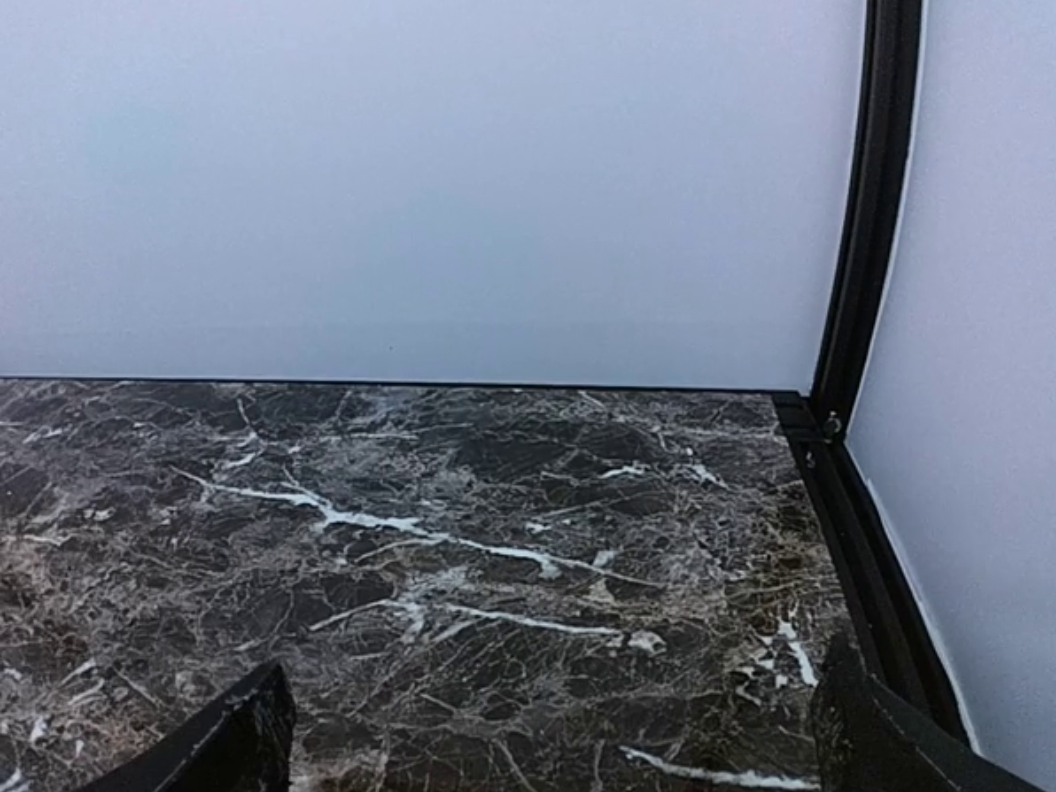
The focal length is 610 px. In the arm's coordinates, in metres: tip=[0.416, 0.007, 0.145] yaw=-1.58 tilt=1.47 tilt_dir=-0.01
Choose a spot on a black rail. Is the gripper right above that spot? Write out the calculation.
Black rail: pixel (869, 557)
Going straight down, the gripper lands: below the picture
Error right in the picture ≈ 0.180 m
Error up in the picture ≈ 0.161 m
Picture right, in the arm's axes = (cos(yaw), sin(yaw)) = (cos(-1.58), sin(-1.58)) = (-0.009, -1.000)
Picture up, in the arm's axes = (-sin(yaw), cos(yaw)) = (1.000, -0.009)
Move = error right · picture right + error up · picture up = 0.180 · (-0.009, -1.000) + 0.161 · (1.000, -0.009) = (0.159, -0.181) m
New position = tip + move = (0.416, 0.007) + (0.159, -0.181) = (0.575, -0.174) m
Distance to move = √(0.159² + (-0.181)²) = 0.241 m
Lined up (within 0.02 m)? 0.241 ≥ 0.02, so no
